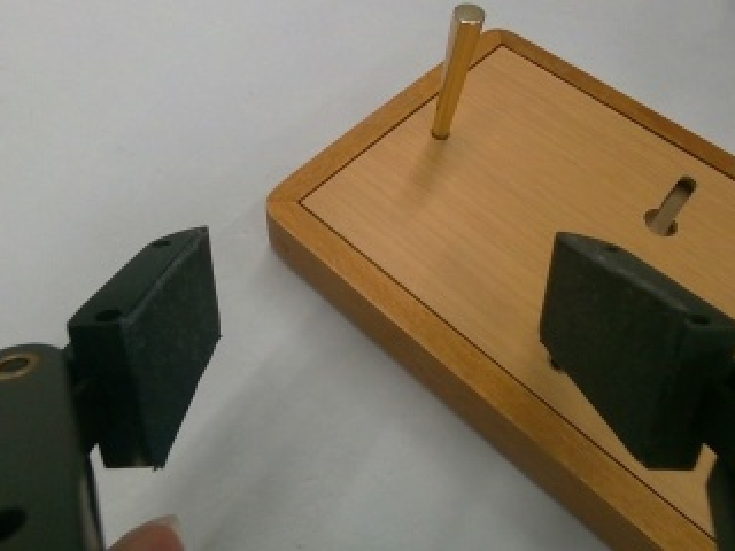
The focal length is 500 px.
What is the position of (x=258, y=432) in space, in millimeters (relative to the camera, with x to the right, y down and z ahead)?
(-28, 40, 126)

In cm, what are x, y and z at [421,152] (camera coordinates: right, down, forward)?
(1.6, -3.7, 15.0)

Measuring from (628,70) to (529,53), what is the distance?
0.064m

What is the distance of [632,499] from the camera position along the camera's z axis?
4.22 inches

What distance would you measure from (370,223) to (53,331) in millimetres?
92

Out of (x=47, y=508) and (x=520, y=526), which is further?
(x=520, y=526)

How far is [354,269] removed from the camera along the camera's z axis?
5.07 inches

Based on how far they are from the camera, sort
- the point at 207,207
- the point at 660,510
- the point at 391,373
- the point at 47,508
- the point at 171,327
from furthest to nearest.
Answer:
the point at 207,207 > the point at 391,373 > the point at 660,510 > the point at 171,327 > the point at 47,508

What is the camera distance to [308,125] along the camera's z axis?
182 mm

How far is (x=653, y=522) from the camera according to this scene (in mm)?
105

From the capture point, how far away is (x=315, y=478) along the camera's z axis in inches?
4.80

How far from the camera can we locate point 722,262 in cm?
14.0

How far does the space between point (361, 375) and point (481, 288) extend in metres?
0.040

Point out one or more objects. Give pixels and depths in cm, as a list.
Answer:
- brass peg (458, 72): 13.3 cm

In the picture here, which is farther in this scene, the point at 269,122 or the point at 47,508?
the point at 269,122

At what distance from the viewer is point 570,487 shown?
0.115 meters

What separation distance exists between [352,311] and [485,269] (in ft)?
0.122

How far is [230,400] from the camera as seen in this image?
5.08 inches
